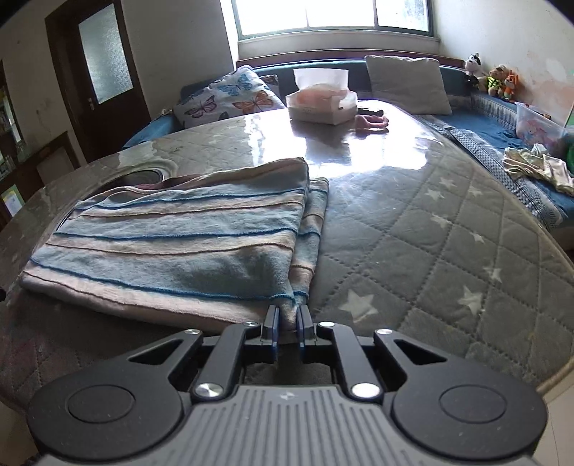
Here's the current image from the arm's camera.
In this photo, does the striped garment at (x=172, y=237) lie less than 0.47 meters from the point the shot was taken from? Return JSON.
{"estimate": true}

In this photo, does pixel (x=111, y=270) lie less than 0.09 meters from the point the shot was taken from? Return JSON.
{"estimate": false}

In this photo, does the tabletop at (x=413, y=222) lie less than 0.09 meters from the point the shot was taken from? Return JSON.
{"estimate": false}

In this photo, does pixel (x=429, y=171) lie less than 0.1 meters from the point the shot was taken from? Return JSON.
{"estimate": false}

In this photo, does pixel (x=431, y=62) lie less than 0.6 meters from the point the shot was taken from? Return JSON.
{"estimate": false}

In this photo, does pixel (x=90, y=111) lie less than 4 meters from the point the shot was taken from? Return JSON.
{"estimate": true}

